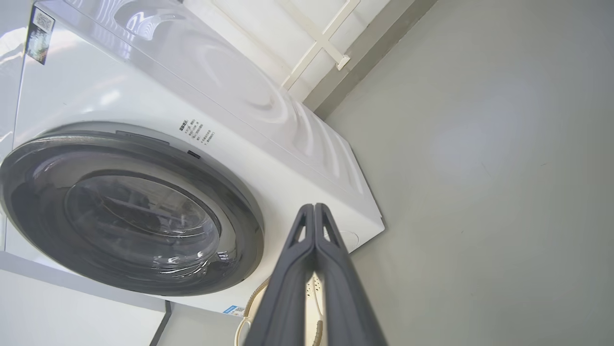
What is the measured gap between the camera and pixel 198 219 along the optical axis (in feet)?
1.621

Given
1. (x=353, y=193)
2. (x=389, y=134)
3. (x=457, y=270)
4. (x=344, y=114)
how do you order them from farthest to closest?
(x=344, y=114) → (x=389, y=134) → (x=353, y=193) → (x=457, y=270)

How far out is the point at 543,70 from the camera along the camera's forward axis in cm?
44.6

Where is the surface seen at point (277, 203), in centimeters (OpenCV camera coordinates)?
(-5.5, 6.0, 46.1)

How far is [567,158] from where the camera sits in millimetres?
352

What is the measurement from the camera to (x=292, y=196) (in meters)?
0.453

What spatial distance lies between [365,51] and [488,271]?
3.071 feet

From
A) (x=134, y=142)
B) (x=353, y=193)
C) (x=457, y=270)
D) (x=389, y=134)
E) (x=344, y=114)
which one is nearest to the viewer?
(x=134, y=142)

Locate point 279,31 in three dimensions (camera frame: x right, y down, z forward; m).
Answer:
(-0.112, -0.617, 1.016)

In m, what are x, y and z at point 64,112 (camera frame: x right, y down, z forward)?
(-0.340, -0.085, 0.315)

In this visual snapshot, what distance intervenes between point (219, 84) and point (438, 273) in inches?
20.96

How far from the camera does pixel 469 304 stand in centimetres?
36.5

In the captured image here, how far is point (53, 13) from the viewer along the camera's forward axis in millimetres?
262

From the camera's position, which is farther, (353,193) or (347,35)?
(347,35)

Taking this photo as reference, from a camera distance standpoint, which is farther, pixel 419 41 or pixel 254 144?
pixel 419 41

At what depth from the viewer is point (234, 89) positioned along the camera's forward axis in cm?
45.7

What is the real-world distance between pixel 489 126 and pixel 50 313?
2.335 metres

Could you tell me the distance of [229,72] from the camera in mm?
486

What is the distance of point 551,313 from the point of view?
0.286 metres

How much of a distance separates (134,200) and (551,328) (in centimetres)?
68.7

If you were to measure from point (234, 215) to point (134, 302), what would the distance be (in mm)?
1770

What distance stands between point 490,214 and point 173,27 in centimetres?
68.1

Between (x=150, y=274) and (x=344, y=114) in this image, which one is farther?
(x=344, y=114)
